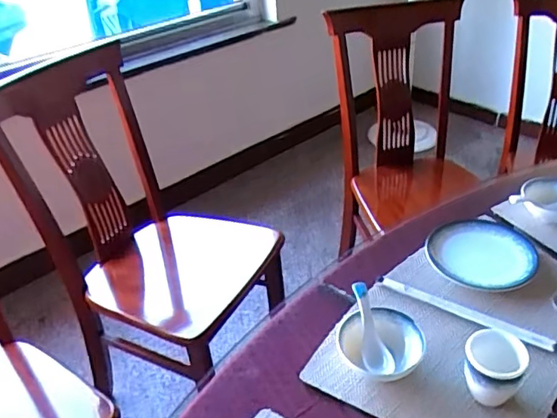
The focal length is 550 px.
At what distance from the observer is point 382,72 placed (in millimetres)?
1838

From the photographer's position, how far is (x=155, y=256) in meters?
1.70

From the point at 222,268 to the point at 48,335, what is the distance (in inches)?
27.28

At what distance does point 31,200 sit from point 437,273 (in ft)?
3.01

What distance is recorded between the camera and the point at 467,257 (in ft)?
2.94

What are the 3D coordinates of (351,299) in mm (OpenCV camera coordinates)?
(112, 140, 843)

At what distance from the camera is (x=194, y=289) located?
187.7 centimetres

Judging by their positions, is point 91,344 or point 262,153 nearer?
point 91,344

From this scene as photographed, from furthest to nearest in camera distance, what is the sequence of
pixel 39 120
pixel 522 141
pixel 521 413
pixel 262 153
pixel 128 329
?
pixel 262 153 → pixel 522 141 → pixel 128 329 → pixel 39 120 → pixel 521 413

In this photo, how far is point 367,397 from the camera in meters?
0.70

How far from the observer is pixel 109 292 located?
4.742ft

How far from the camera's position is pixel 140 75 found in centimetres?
235.2

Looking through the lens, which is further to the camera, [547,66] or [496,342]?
[547,66]

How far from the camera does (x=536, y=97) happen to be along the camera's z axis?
76.51 inches

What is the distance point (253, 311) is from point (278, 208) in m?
0.80

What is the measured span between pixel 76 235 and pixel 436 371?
5.473 ft

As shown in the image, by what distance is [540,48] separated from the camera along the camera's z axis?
1854 millimetres

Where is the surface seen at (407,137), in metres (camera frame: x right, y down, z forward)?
(0.471, -0.262, 1.963)

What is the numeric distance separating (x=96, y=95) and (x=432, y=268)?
4.570 feet

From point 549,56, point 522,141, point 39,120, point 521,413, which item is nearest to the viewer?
point 521,413

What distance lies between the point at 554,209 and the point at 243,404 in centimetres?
65.1

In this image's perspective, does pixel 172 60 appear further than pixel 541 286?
Yes

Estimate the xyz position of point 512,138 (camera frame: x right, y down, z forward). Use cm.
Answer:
(88.2, -26.5, 200.2)
